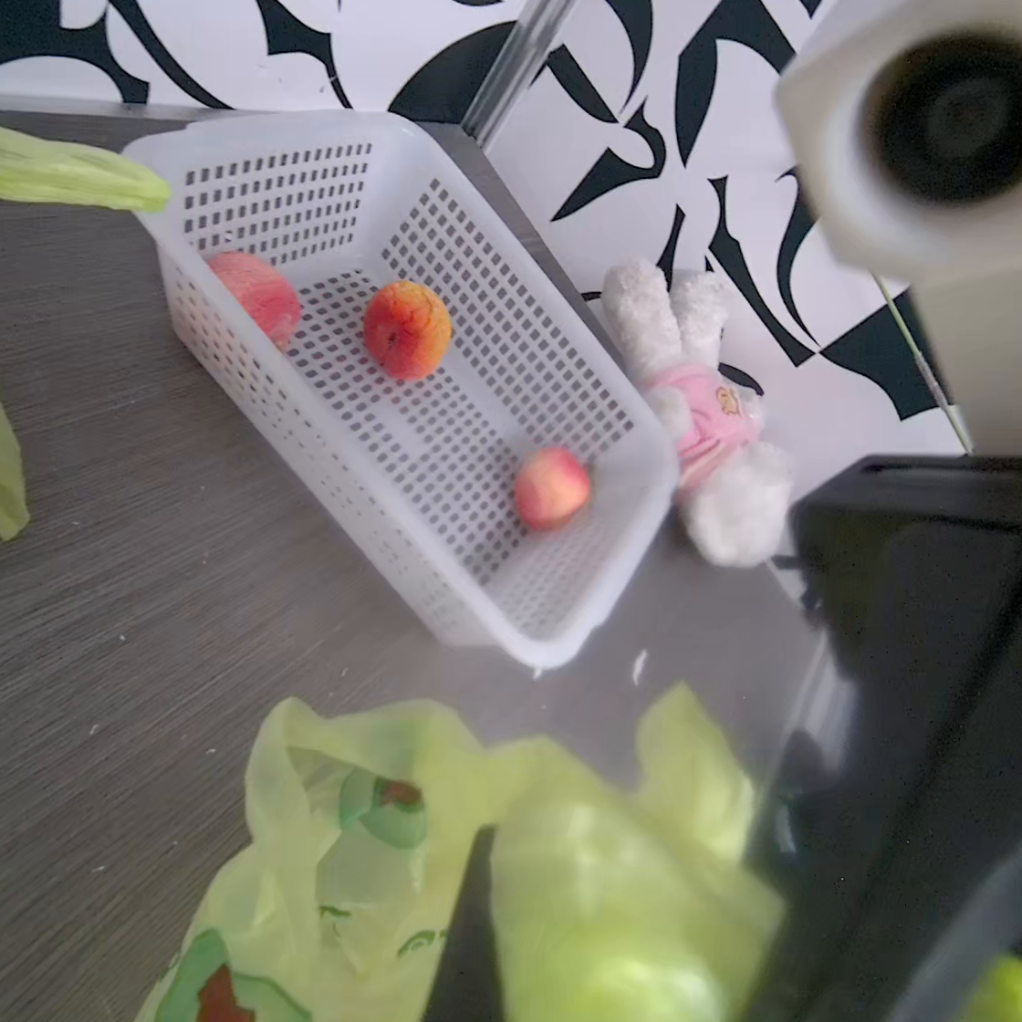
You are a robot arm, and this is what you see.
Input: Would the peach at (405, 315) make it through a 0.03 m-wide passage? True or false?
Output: False
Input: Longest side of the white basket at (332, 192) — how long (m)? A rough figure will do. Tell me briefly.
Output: Looks like 0.36 m.
